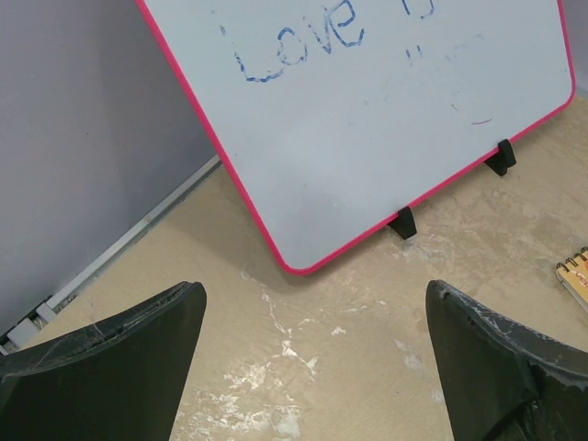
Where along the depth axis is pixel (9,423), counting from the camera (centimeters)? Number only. 6.3
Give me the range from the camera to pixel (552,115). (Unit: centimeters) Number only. 43.9
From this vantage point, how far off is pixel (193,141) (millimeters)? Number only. 478
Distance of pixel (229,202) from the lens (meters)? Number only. 0.441
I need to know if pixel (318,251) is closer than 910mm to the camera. yes
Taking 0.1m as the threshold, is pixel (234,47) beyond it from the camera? yes
